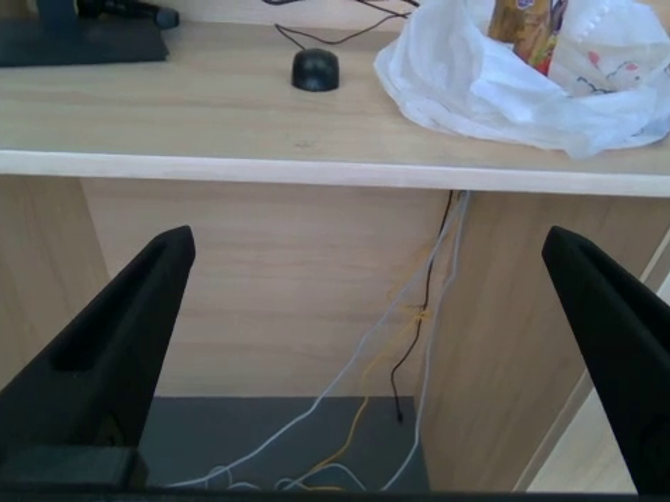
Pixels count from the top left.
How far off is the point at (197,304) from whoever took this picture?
Roughly 1055 millimeters.
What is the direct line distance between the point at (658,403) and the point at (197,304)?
Roughly 1046 millimeters.
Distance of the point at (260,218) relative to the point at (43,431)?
Roughly 850 millimeters.
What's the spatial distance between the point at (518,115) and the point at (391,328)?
Roughly 807 millimeters.
